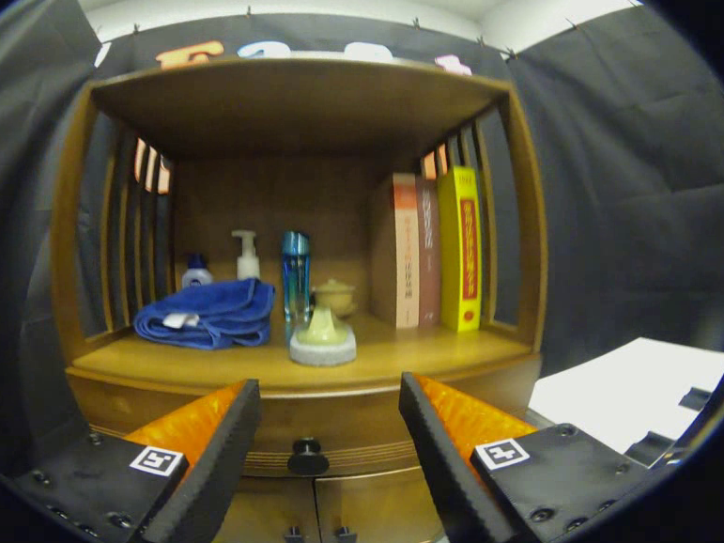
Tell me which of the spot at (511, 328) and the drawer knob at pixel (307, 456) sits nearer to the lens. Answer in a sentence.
Pretty sure it's the drawer knob at pixel (307, 456).
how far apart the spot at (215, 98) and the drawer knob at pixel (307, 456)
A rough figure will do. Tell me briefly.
Around 19 inches.
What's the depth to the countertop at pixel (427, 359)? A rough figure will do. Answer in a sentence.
I'd say 13 inches.
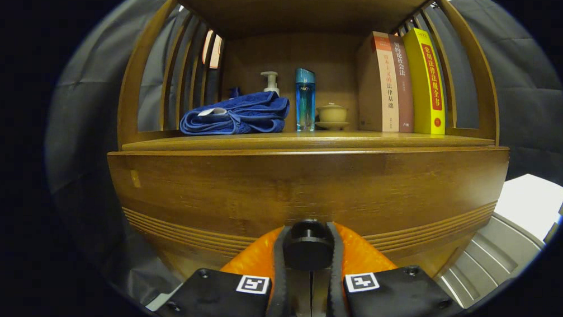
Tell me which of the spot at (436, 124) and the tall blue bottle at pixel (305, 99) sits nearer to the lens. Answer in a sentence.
Pretty sure it's the spot at (436, 124).
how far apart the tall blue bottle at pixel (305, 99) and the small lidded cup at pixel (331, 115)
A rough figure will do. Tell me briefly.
Around 3 inches.
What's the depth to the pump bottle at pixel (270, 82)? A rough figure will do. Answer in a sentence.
I'd say 18 inches.
